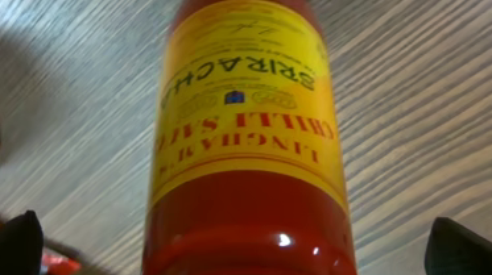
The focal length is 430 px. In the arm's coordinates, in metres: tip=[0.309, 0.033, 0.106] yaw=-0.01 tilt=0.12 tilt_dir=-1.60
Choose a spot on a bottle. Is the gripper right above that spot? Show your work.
Bottle: at (251, 251)
Where the gripper would land: (235, 21)
Offset right in the picture ~ 0.004 m
Offset up in the picture ~ 0.010 m, after correcting for the viewing angle (in raw pixels, the point is below the landing spot)
Picture right, in the arm's axes = (cos(yaw), sin(yaw)) = (cos(-0.01), sin(-0.01)) = (1.000, -0.010)
Picture up, in the arm's axes = (-sin(yaw), cos(yaw)) = (0.010, 1.000)
Move = offset right * picture right + offset up * picture up = 0.004 * (1.000, -0.010) + 0.010 * (0.010, 1.000) = (0.004, 0.010) m
New position = tip + move = (0.309, 0.033) + (0.004, 0.010) = (0.313, 0.043) m
Length of the move = sqrt(0.004**2 + 0.010**2) = 0.011 m
Lined up (within 0.02 m)? 0.011 < 0.02, so yes
